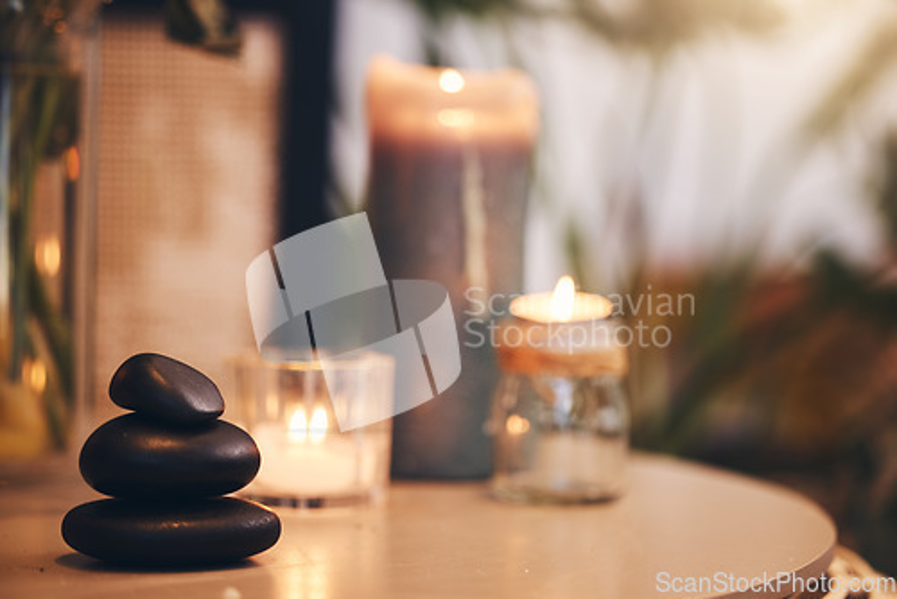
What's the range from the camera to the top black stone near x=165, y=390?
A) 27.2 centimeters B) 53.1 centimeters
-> B
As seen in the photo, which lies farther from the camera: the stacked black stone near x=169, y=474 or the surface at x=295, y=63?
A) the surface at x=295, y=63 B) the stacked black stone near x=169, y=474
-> A
